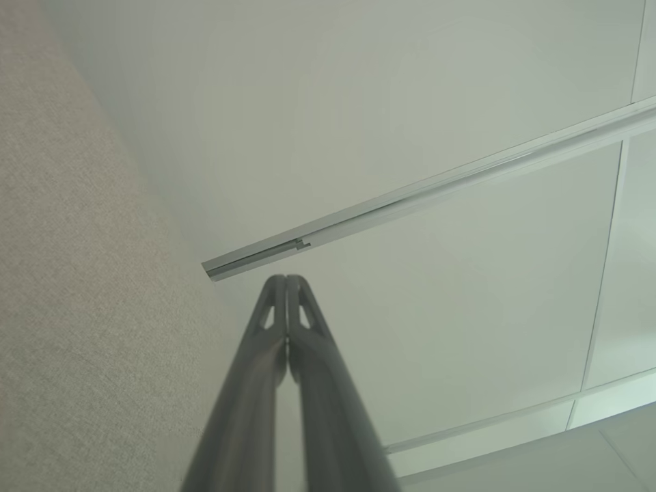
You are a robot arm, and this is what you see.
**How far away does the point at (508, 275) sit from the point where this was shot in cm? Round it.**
92cm

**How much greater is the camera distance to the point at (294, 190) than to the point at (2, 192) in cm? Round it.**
56cm

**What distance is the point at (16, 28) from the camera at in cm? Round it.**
24cm

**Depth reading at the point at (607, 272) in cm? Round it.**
95cm

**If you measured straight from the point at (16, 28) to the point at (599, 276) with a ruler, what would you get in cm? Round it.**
128cm

